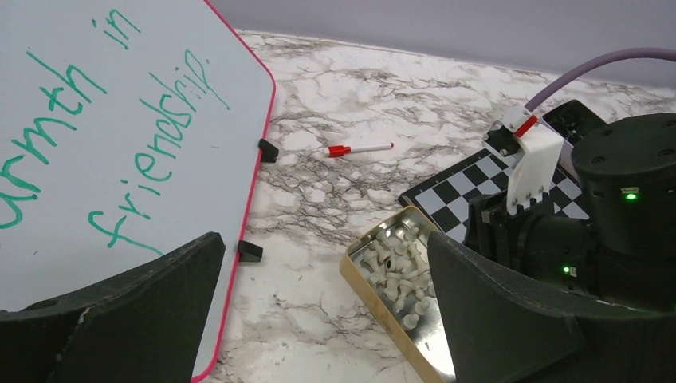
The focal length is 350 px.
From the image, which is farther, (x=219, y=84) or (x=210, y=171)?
(x=219, y=84)

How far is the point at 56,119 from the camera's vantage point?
257 mm

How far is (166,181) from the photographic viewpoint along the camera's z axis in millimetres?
327

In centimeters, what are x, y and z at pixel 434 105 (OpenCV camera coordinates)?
(16.4, -15.9, 60.9)

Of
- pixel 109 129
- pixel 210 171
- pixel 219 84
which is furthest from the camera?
pixel 219 84

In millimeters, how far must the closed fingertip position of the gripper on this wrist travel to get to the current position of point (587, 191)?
152

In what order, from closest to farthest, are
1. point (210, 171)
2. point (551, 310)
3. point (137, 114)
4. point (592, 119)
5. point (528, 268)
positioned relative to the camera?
point (551, 310), point (528, 268), point (137, 114), point (210, 171), point (592, 119)

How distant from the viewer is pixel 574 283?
0.237 m

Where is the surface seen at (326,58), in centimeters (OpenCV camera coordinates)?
(-2.7, -25.1, 63.0)

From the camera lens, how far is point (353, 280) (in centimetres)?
39.8

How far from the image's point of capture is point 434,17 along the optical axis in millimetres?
636

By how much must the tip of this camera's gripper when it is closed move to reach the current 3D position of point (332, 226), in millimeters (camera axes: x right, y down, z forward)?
(-5, 21, 303)

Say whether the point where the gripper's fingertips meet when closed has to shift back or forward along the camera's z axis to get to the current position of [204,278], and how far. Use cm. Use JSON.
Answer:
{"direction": "back", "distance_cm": 2.2}

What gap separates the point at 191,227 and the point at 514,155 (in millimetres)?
299

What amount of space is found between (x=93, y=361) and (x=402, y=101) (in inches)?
23.13

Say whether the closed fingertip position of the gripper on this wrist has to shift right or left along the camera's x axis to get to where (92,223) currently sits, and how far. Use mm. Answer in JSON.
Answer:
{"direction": "left", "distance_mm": 184}

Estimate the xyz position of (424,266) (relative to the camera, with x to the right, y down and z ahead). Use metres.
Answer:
(0.102, 0.086, 0.422)

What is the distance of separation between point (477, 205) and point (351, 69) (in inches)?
16.82

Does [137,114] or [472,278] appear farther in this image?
[137,114]

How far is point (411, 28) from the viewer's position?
0.655 metres

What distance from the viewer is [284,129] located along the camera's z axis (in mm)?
524

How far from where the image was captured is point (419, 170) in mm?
525

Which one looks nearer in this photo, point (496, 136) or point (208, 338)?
point (496, 136)

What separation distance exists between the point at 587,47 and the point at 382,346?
2.356ft

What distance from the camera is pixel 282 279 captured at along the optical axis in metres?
0.404

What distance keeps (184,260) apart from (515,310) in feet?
0.315

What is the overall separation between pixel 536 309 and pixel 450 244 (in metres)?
0.056
